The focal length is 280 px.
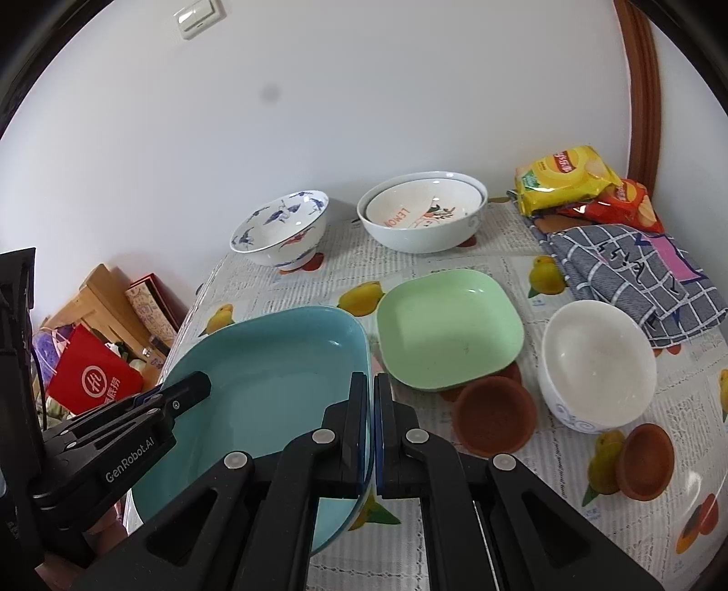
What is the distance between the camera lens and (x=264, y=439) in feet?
0.449

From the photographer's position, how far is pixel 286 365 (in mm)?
156

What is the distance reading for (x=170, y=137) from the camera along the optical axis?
0.389 metres

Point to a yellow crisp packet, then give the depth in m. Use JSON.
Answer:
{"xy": [564, 180], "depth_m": 0.318}

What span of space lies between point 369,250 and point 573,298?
0.307 metres

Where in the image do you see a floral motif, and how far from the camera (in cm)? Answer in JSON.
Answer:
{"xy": [423, 208], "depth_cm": 45.6}

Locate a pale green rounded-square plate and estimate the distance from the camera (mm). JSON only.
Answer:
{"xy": [447, 330], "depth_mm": 298}

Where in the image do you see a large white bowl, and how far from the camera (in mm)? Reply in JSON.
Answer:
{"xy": [420, 237], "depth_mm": 335}

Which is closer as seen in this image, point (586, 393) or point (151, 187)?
point (586, 393)

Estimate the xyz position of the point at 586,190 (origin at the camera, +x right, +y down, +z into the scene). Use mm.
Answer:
(324, -179, 298)

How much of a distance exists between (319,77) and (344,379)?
0.473 metres

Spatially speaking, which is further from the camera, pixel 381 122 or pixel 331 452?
pixel 381 122

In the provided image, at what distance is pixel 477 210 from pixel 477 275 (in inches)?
3.40

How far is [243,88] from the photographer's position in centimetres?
34.3

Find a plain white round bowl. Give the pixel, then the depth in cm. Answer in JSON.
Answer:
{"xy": [599, 363], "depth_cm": 21.6}

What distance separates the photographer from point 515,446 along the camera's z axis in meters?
0.178

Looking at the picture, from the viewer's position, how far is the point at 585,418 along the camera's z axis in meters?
0.145

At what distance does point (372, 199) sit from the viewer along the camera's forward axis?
1.428 feet

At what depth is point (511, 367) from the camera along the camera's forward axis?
0.249 m

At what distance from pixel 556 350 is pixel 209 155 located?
2.102ft

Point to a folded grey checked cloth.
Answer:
[632,277]

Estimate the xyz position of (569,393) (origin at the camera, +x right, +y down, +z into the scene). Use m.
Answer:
(0.191, 0.080, 0.210)

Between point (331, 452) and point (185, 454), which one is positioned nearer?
point (331, 452)
